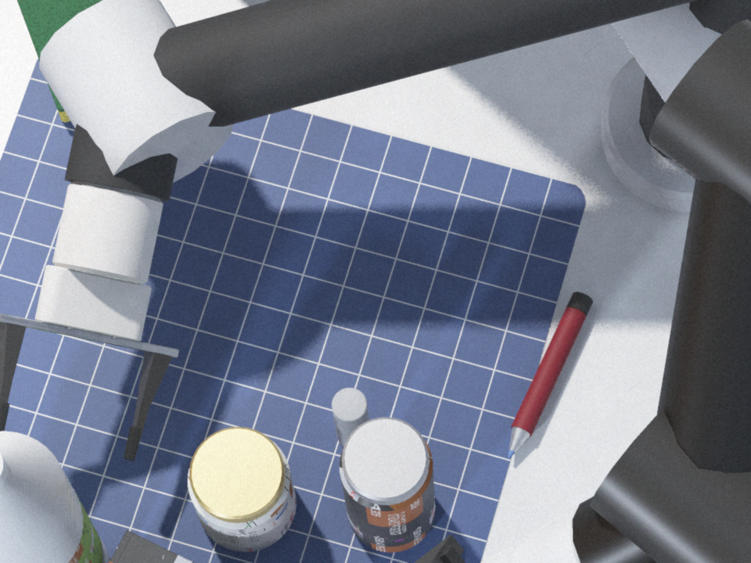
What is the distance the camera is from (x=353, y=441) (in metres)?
1.896

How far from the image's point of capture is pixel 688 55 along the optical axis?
1.899m

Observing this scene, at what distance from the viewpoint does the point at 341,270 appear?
2094mm

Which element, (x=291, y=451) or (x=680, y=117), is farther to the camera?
(x=291, y=451)

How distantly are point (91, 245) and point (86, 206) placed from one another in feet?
0.092

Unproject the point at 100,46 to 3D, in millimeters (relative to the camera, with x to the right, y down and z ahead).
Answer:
(-192, -164, 1934)

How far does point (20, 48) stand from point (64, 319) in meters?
0.306

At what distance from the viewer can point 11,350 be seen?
1.936 meters

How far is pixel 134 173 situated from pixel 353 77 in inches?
6.62

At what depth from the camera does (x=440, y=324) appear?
2.078 metres

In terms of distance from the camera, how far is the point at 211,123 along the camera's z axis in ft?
6.387

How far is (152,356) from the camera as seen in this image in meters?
1.980

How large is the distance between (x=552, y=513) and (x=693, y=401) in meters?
0.540

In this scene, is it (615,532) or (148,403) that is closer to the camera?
(615,532)

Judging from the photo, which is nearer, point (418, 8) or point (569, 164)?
point (418, 8)

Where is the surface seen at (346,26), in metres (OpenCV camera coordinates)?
(-0.020, -0.174, 1.894)

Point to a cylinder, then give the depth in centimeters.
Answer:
(349, 412), 197.6 centimeters

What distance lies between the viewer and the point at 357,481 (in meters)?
1.887

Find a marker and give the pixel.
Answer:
(549, 370)
